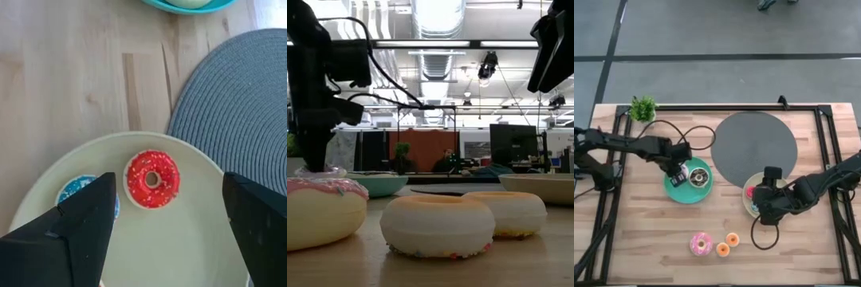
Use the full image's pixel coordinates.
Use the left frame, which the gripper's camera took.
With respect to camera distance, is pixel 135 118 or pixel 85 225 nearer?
pixel 85 225

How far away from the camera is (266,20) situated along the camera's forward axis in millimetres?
320

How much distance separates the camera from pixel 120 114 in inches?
9.56

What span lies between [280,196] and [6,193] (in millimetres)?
195

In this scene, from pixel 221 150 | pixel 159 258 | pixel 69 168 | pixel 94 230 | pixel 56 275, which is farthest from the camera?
pixel 221 150

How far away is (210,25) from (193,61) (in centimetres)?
5.4

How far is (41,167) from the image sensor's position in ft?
0.705

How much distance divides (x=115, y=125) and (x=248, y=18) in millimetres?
217

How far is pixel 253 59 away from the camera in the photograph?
0.989ft

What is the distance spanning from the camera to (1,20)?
0.732ft

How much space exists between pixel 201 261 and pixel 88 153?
0.146m

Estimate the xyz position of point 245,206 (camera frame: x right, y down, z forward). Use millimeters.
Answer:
(36, 22, 91)

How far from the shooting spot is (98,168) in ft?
0.734

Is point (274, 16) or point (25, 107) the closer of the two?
point (25, 107)

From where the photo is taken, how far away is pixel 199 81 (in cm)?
27.3

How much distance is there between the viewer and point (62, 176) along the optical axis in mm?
207

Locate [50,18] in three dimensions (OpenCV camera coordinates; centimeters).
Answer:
(-8.4, -11.3, 23.7)
